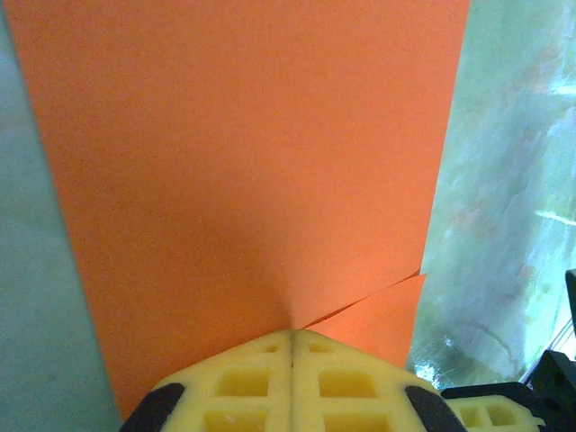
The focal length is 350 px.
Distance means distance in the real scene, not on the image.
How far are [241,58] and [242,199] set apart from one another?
2.6cm

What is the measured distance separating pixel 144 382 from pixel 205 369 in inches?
0.49

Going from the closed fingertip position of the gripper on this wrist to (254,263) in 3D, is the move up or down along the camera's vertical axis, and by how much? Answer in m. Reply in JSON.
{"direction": "up", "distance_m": 0.019}

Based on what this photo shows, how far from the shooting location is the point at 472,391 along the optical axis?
0.541 feet

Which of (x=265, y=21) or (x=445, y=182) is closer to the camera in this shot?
(x=265, y=21)

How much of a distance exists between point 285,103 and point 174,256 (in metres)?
0.037

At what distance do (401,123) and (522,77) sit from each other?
3.17 inches

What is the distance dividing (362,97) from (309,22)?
23 mm

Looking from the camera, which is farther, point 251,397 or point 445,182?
point 445,182

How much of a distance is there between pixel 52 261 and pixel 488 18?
0.134 meters

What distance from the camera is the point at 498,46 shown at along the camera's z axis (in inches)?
4.73

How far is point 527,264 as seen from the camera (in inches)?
9.04

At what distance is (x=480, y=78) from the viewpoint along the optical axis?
118 millimetres

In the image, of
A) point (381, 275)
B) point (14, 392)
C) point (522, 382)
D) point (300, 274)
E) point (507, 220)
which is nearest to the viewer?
point (14, 392)

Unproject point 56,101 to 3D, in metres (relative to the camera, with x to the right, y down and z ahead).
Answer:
(-0.032, -0.016, 0.048)

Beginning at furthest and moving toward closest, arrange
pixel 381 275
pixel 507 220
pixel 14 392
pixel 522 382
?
pixel 522 382 → pixel 507 220 → pixel 381 275 → pixel 14 392

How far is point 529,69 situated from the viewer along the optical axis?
0.142 m

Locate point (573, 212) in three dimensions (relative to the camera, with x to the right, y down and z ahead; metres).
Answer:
(0.222, -0.002, 0.272)

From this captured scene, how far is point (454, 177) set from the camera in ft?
0.420

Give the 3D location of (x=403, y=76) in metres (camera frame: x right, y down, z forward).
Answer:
(0.030, -0.037, 0.093)

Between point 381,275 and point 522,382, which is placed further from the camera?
point 522,382

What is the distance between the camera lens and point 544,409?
0.492 ft

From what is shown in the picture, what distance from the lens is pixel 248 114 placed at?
6.7 centimetres

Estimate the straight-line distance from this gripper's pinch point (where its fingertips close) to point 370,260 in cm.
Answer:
3.2

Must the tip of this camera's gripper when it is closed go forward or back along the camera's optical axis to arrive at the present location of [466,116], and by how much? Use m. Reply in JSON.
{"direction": "forward", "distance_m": 0.025}

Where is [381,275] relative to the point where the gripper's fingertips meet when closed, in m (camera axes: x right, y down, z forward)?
(0.029, -0.010, 0.019)

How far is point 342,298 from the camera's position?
105mm
